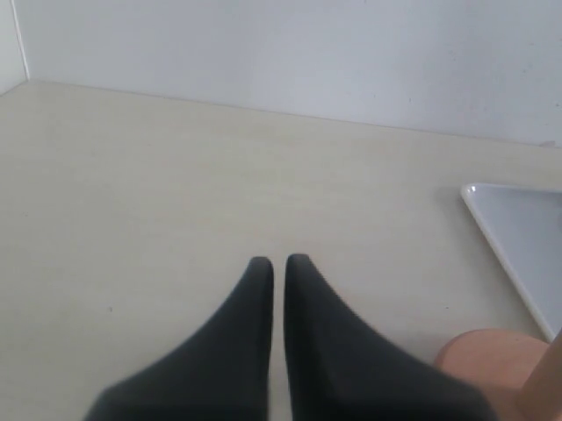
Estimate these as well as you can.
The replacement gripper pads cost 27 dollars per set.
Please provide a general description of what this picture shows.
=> The picture shows a mostly bare, pale tabletop against a light wall, with dark gripper fingers at the bottom, a pinkish-brown object at the lower right and part of a grey, tray-like object at the right edge.
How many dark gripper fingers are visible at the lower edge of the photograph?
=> Two dark gripper fingers are visible.
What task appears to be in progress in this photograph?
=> Possibly tabletop manipulation; the exact task is unclear.
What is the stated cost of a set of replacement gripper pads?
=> 27 dollars per set.
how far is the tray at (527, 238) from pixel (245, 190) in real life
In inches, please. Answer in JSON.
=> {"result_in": 12.1}
